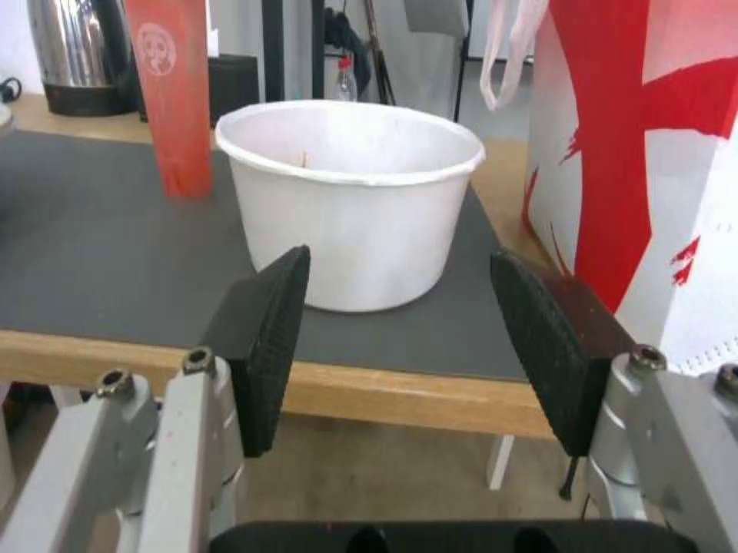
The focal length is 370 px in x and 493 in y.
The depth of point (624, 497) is 8 cm.
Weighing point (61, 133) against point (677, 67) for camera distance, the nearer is point (677, 67).
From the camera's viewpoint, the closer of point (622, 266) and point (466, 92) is point (622, 266).
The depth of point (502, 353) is 29 cm.
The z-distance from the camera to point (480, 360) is 28 cm.
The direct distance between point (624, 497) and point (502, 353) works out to 21 cm.
